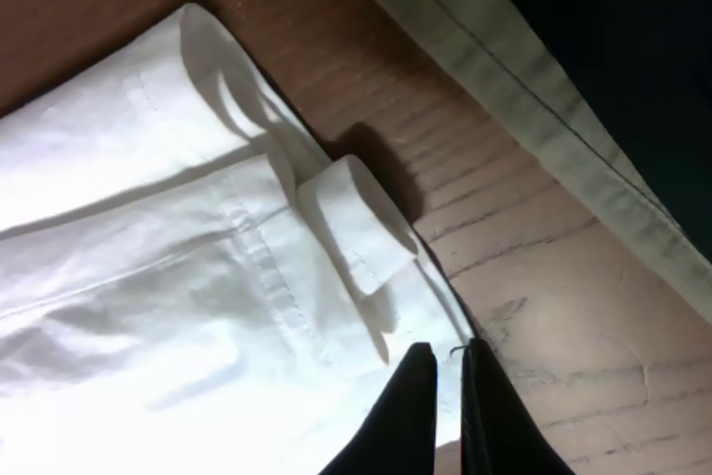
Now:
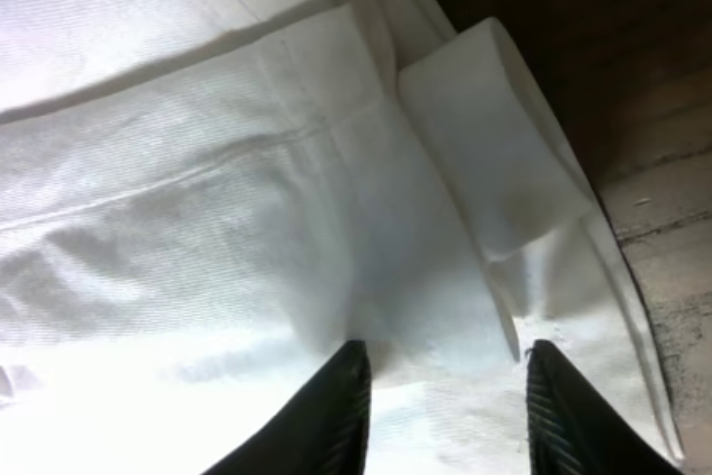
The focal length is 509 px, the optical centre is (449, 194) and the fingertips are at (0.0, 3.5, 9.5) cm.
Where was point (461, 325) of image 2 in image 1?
[348, 345]
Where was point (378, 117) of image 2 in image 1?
[287, 216]
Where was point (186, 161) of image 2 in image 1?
[161, 252]
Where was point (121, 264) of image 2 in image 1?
[113, 325]
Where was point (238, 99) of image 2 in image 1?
[197, 211]
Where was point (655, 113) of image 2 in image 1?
[451, 198]
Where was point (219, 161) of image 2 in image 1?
[186, 250]
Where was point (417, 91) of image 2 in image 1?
[308, 199]
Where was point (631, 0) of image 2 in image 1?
[426, 139]
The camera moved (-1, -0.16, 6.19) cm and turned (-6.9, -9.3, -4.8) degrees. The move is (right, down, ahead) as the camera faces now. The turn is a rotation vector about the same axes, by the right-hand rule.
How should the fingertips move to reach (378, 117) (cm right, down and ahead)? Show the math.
In image 1: (287, 216)
Lens distortion: small
Without the rotation = (287, 216) rotated by (6.9, 9.3, 4.8) degrees = (375, 145)
Disparity in y = 145 - 117 = 28 px
Pixels from centre = 145 - 194 = -49 px
Depth = (focal length · move down - pixels from centre · move ahead) / disparity = (509 · (-0.16) - (-49) · 6.19) / 28 = (-81.44 - (-303.31)) / 28 = 221.87 / 28 = 7.9 cm
Right of the camera = (x - centre x) · depth / focal length = (378 - 449) · 7.9 / 509 = -1.1 cm
Down from the camera = (y - centre y) · depth / focal length = (117 - 194) · 7.9 / 509 = -1.2 cm
Offset = (right, down, depth) - fingertips = (-1.1, -1.2, 7.9) - (0.0, 3.5, 9.5) = (-1.1, -4.7, -1.6) cm
Between the fingers? no
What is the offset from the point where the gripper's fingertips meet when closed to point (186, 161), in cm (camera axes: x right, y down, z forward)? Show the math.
In image 1: (161, 252)
Lens distortion: small
Without the rotation = (161, 252) rotated by (6.9, 9.3, 4.8) degrees = (261, 169)
Disparity in x = 261 - 186 = 75 px
Pixels from centre = 261 - 449 = -188 px
Depth = (focal length · move right - pixels from centre · move ahead) / disparity = (509 · (-1) - (-188) · 6.19) / 75 = (-509 - (-1163.72)) / 75 = 654.72 / 75 = 8.7 cm
Right of the camera = (x - centre x) · depth / focal length = (186 - 449) · 8.7 / 509 = -4.5 cm
Down from the camera = (y - centre y) · depth / focal length = (161 - 194) · 8.7 / 509 = -0.6 cm
Offset = (right, down, depth) - fingertips = (-4.5, -0.6, 8.7) - (0.0, 3.5, 9.5) = (-4.5, -4.1, -0.8) cm
Between the fingers? no
